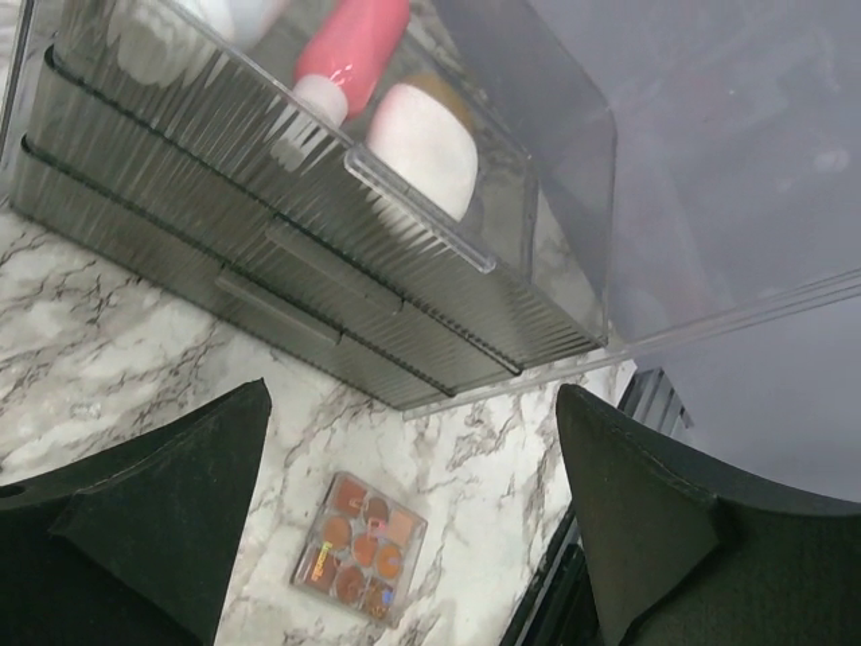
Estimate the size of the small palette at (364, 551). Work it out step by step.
Actual span ≈ 6.3 cm
Edge pixels: (341, 604), (388, 497)
Apparent span = √((388 − 341)² + (604 − 497)²) = 117 px
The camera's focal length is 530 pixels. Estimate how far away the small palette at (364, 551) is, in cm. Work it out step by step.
Depth = focal length × actual span / apparent span = 530 × 6.3 / 117 = 28.5 cm
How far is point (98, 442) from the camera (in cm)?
23.7
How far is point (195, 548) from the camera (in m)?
0.104
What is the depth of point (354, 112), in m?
0.219
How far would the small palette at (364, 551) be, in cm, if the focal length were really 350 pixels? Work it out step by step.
Depth = focal length × actual span / apparent span = 350 × 6.3 / 117 = 18.8 cm
